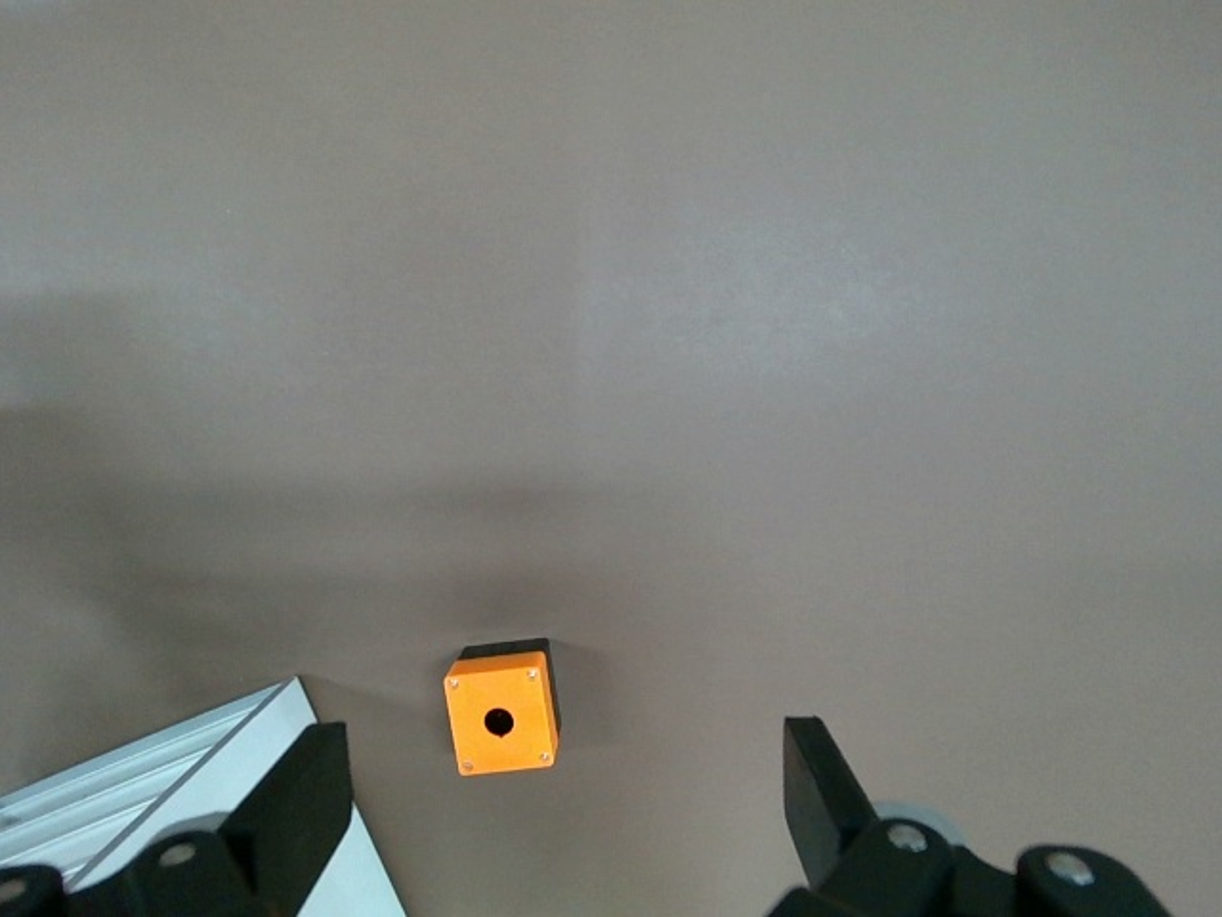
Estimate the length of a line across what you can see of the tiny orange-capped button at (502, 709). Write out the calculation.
Real size ~ 9.4 cm
Edges: (495, 645), (509, 770)
Size in pixels = sqrt((509 - 495)**2 + (770 - 645)**2) = 126 px
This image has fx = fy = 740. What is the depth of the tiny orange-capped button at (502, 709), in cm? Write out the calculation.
Depth = focal length * real size / size in pixels = 740 * 9.4 / 126 = 55.2 cm
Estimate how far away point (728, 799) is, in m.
0.613
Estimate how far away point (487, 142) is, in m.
0.560
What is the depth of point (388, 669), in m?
0.610
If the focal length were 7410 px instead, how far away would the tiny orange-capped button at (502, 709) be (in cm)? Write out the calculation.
Depth = focal length * real size / size in pixels = 7410 * 9.4 / 126 = 552.8 cm
